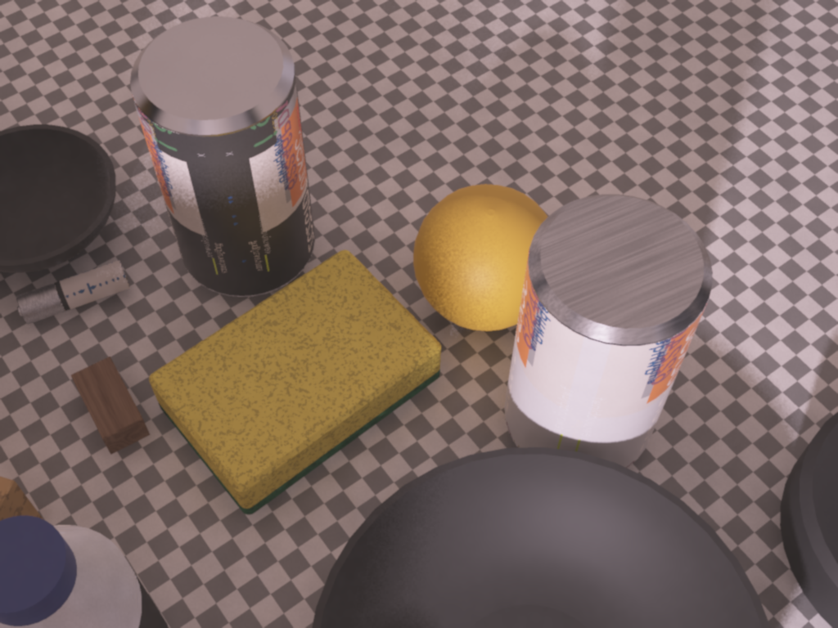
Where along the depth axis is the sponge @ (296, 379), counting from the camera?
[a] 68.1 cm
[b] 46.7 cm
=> [b]
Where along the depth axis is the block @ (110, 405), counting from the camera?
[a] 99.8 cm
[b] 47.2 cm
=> [b]
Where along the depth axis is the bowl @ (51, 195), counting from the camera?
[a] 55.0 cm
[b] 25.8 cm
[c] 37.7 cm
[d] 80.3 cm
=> [a]
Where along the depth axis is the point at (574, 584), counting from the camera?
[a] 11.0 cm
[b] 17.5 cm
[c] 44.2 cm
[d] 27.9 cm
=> [c]
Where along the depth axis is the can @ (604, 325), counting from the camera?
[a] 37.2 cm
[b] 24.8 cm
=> [a]
